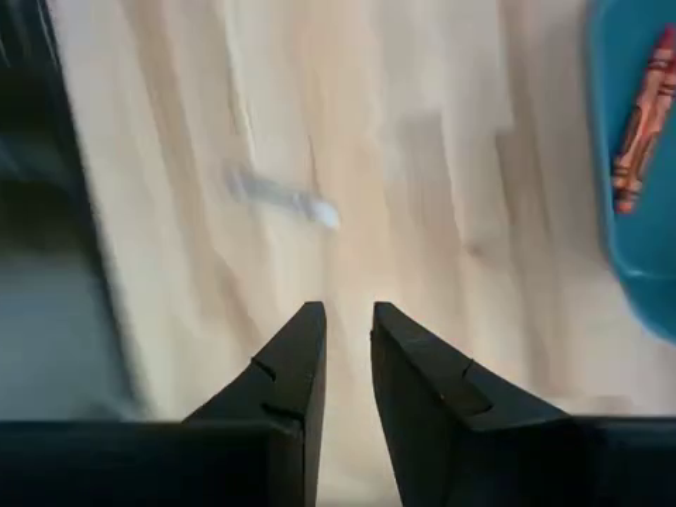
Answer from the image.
which farther the point at (x=171, y=292) vs the point at (x=145, y=478) = point at (x=171, y=292)
distance from the point at (x=171, y=292) to the point at (x=145, y=478) (centimeters) = 35.5
dist the point at (x=68, y=217) to the point at (x=590, y=410) (centimeters) = 42.3
sensor-to-point at (x=68, y=217) distance (centimeters) = 37.1
camera distance difference the point at (x=38, y=340) vs the point at (x=592, y=340) (centimeters) = 9.7
far object the point at (x=383, y=351) vs the point at (x=590, y=410) = point at (x=590, y=410)
estimated 3D distance, the point at (x=592, y=340) to the point at (x=38, y=340) (centimeters) = 45.4
